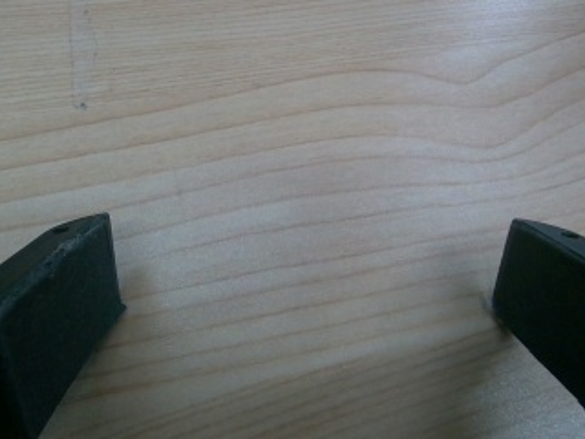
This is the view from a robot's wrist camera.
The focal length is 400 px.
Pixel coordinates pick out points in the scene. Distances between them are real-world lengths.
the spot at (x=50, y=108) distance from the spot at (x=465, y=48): 5.7 in
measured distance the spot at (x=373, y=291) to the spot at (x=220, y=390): 1.8 in
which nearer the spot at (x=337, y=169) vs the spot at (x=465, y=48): The spot at (x=337, y=169)
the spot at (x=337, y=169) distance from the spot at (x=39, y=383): 3.6 in
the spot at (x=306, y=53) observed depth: 5.5 in
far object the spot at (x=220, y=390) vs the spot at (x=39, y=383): The spot at (x=220, y=390)
